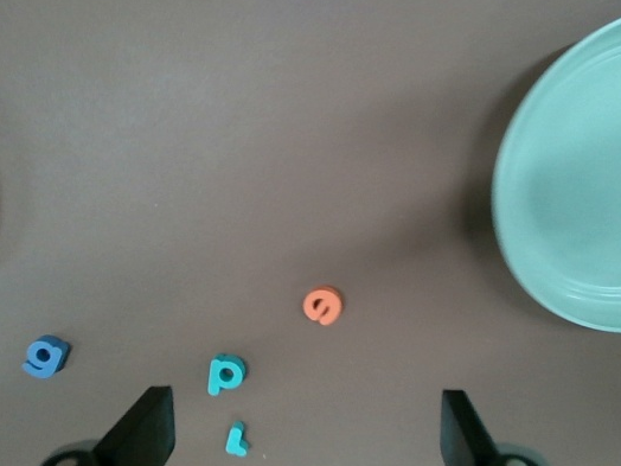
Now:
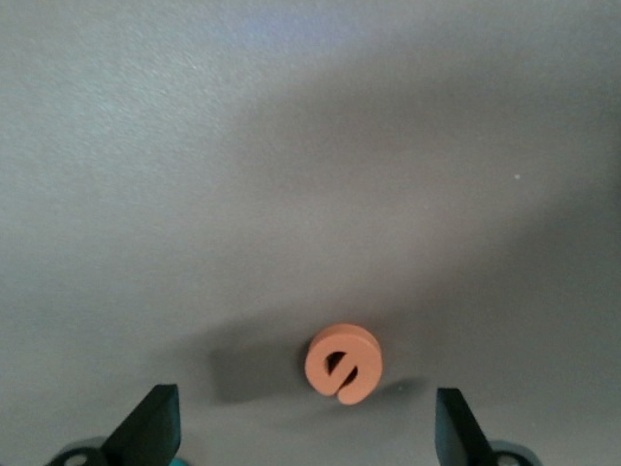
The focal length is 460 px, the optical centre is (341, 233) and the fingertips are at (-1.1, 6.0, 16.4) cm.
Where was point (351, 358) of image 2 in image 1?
[325, 302]
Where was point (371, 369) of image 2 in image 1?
[335, 307]
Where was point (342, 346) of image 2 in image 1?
[321, 296]
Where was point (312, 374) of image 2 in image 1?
[306, 309]
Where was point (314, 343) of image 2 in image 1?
[307, 294]
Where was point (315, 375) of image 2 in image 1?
[308, 310]
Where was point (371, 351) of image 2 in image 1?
[334, 298]
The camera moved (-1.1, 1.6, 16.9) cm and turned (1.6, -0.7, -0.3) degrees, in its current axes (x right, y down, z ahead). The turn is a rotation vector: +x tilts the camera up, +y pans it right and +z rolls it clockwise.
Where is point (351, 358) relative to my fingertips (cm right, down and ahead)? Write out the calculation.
Match in image 1: (325, 302)
Lens distortion: small
Corrected for the turn = (325, 302) rotated by (-1.6, 0.7, 0.3) degrees = (330, 315)
Shift in y = 315 - 358 = -43 px
Pixels from centre = 315 - 233 = 82 px
Depth = (focal length * move down - pixels from centre * move ahead) / shift = (460 * 1.6 - 82 * 16.9) / (-43) = (736 - 1385.8) / (-43) = -649.8 / (-43) = 15.1 cm
Right of the camera = (x - centre x) * depth / focal length = (351 - 341) * 15.1 / 460 = 0.3 cm
Down from the camera = (y - centre y) * depth / focal length = (358 - 233) * 15.1 / 460 = 4.1 cm
From the fingertips = (right, down, depth) - fingertips = (0.3, 4.1, 15.1) - (-1.1, 6.0, 16.4) = (1.4, -1.9, -1.3) cm
Would closing now pinch that exact spot? no
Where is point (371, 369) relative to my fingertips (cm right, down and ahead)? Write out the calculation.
Match in image 1: (335, 307)
Lens distortion: small
Corrected for the turn = (335, 307) rotated by (-1.6, 0.7, 0.3) degrees = (340, 320)
Shift in y = 320 - 369 = -49 px
Pixels from centre = 320 - 233 = 87 px
Depth = (focal length * move down - pixels from centre * move ahead) / shift = (460 * 1.6 - 87 * 16.9) / (-49) = (736 - 1470.3) / (-49) = -734.3 / (-49) = 15.0 cm
Right of the camera = (x - centre x) * depth / focal length = (371 - 341) * 15.0 / 460 = 1.0 cm
Down from the camera = (y - centre y) * depth / focal length = (369 - 233) * 15.0 / 460 = 4.4 cm
From the fingertips = (right, down, depth) - fingertips = (1.0, 4.4, 15.0) - (-1.1, 6.0, 16.4) = (2.1, -1.6, -1.4) cm
Would closing now pinch that exact spot? maybe
